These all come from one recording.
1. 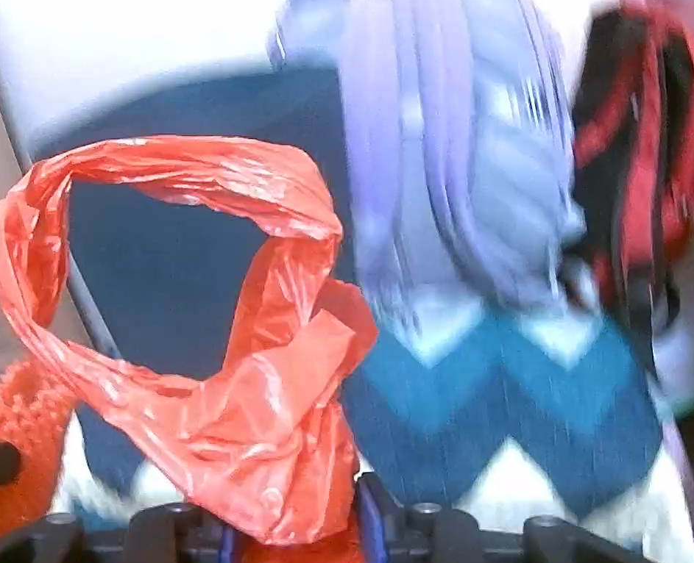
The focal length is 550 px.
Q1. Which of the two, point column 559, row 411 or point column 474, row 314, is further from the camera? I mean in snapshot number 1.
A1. Point column 474, row 314.

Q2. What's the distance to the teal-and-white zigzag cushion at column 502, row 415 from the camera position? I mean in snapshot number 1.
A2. 46.7cm.

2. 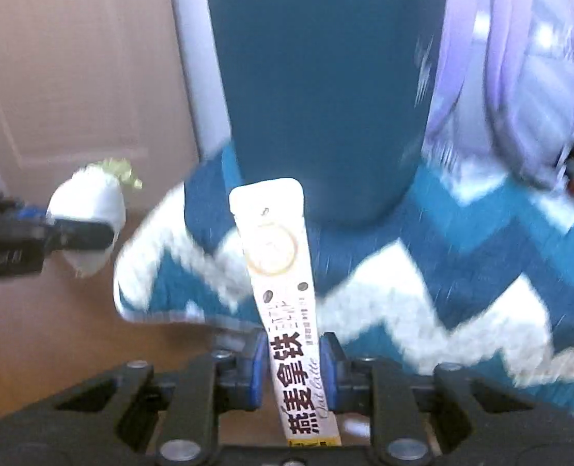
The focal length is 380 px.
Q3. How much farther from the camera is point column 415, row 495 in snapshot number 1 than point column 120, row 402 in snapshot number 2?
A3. 33.9cm.

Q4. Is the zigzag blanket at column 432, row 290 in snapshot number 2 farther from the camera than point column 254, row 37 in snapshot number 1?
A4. No.

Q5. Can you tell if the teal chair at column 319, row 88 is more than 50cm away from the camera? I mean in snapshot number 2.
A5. No.

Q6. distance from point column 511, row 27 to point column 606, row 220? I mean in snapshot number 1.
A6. 23.9cm.

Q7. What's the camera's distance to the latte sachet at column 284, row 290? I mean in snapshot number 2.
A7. 12.4cm.

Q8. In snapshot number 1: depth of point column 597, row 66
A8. 60.3cm.

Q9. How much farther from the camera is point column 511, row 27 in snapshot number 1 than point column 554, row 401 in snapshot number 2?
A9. 16.6cm.

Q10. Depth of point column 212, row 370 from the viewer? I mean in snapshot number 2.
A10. 8.9cm.

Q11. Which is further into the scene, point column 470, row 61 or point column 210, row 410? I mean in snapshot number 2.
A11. Point column 470, row 61.

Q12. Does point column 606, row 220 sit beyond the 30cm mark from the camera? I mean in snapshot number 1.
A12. Yes.

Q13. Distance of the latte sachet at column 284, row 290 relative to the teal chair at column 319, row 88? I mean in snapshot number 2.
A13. 23.7cm.

